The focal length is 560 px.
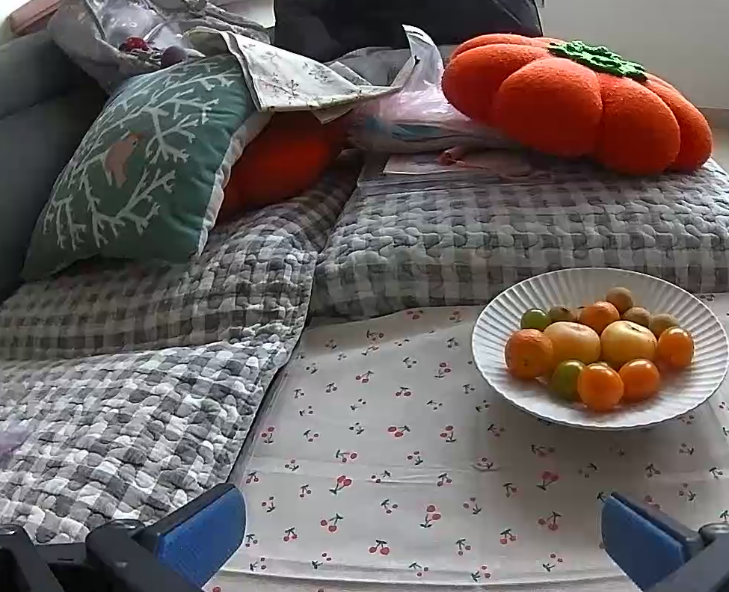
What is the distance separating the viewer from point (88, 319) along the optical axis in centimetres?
62.7

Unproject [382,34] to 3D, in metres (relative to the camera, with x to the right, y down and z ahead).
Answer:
(0.028, -0.610, 1.199)

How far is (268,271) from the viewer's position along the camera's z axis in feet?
1.881

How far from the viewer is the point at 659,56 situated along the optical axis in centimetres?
203.2

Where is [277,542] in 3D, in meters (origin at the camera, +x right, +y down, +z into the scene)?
(-0.065, 0.172, 0.365)

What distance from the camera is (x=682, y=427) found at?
36.7 cm

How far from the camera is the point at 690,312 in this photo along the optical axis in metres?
0.426

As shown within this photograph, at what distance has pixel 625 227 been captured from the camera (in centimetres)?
53.0

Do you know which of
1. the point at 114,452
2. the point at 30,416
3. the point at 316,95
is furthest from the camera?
the point at 316,95

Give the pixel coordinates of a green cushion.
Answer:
(142, 167)

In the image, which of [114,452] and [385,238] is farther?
[385,238]

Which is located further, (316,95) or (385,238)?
(316,95)

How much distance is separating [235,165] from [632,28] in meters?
2.079

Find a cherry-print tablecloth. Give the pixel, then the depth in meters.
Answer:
(411, 451), 0.414 meters

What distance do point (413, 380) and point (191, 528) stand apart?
0.384 m

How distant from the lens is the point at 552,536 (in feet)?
1.056

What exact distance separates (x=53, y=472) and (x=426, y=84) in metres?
0.702

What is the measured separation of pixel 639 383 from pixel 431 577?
20.5cm

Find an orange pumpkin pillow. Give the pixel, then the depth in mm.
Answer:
(576, 104), 567 mm

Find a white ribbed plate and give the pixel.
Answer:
(710, 343)

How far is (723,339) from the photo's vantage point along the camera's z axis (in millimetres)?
379
